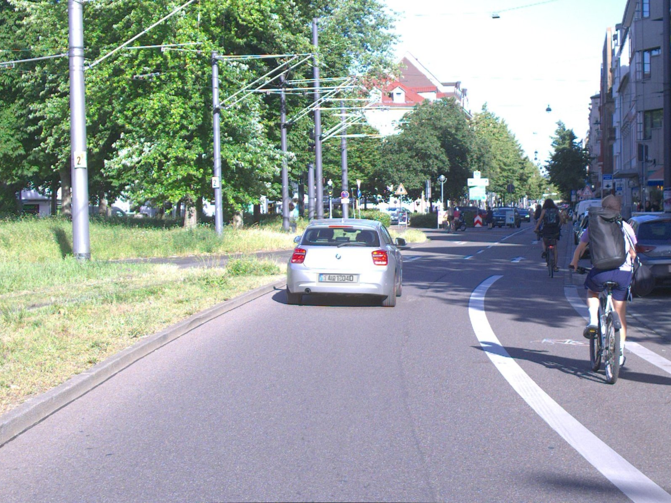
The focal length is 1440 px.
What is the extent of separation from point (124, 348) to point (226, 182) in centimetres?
3721

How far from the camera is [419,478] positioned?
8498mm

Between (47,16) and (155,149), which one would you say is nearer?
(155,149)

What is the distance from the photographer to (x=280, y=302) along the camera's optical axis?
23866 millimetres

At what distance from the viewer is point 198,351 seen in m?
15.9

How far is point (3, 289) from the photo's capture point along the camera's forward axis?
26.4 m

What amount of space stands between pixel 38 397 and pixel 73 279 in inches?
767

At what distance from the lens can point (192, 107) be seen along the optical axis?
178 feet

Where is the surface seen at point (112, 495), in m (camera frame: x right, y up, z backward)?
(-1.21, -1.31, -7.76)

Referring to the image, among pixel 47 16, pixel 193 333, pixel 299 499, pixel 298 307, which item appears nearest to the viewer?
pixel 299 499

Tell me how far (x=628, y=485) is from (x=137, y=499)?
2866mm

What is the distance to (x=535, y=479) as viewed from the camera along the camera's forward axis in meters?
8.54

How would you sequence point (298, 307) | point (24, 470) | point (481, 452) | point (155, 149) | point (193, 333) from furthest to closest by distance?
1. point (155, 149)
2. point (298, 307)
3. point (193, 333)
4. point (481, 452)
5. point (24, 470)

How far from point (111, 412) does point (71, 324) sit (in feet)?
24.0

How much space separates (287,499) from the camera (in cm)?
768

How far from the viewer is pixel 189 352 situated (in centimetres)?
1583

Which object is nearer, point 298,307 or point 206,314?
point 206,314

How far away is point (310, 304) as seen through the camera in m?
23.1

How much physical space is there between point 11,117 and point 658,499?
61.1m

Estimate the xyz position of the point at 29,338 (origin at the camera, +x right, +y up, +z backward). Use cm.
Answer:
(-330, -94, -1545)

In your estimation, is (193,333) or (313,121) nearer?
(193,333)

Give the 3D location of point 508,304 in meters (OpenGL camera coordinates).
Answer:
(2.90, -0.89, -24.12)

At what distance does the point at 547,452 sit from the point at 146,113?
53.2 m
